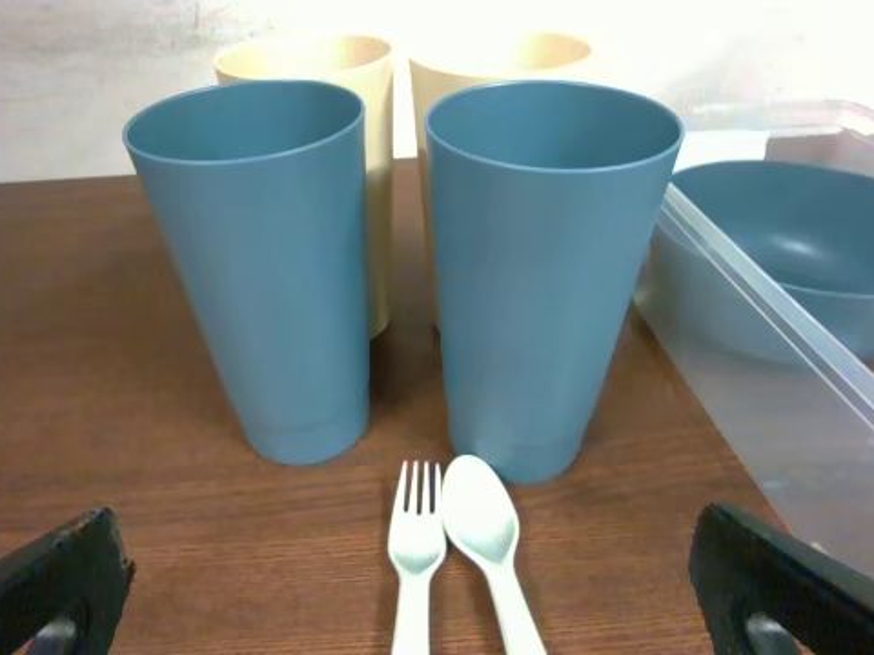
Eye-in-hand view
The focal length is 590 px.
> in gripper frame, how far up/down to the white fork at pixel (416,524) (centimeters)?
12 centimeters down
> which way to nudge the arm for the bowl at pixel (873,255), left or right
right
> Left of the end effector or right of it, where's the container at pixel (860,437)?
right
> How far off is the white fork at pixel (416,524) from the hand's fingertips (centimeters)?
18 centimeters
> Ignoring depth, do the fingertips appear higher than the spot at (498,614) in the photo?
yes
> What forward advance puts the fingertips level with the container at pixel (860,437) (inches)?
4 inches
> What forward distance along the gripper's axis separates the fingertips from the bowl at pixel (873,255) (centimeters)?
29 centimeters
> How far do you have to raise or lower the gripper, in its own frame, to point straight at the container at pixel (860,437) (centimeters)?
5 centimeters down
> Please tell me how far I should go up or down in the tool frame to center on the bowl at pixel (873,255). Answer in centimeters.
5 centimeters down
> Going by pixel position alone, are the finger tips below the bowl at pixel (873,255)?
yes
